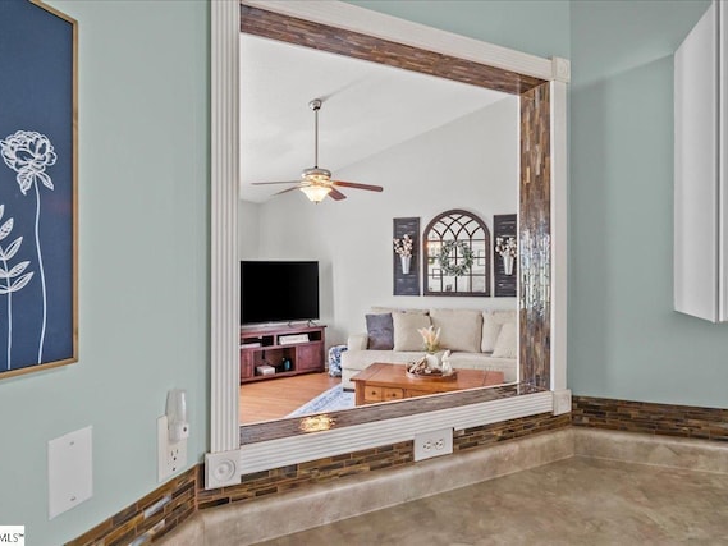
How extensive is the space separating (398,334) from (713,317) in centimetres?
466

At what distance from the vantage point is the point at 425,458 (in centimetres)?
124

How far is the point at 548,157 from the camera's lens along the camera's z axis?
1465mm

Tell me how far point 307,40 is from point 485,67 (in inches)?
19.5

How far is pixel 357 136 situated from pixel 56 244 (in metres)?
5.22

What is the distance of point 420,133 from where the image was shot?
6.24 m

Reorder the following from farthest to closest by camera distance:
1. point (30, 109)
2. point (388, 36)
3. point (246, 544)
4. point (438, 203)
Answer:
point (438, 203)
point (388, 36)
point (246, 544)
point (30, 109)

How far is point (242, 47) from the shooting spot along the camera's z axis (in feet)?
10.1

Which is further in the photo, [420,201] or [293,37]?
[420,201]

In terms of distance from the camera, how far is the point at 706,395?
1337 millimetres

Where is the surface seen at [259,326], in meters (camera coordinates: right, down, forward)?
(-1.33, 0.68, 6.31)

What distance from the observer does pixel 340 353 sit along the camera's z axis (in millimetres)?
6094

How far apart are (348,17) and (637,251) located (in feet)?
3.30

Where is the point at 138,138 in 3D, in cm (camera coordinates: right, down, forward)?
(-38, -23, 84)

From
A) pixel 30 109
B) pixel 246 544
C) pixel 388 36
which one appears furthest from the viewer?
pixel 388 36

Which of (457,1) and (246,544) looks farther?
(457,1)

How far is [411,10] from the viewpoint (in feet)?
4.08

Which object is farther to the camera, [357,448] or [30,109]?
[357,448]

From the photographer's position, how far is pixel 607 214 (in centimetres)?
144

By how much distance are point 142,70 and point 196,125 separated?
15 cm

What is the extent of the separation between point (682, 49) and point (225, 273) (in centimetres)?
131

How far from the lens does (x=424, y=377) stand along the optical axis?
12.7 feet

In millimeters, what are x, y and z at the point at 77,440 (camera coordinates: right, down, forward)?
(-412, 241, 719)
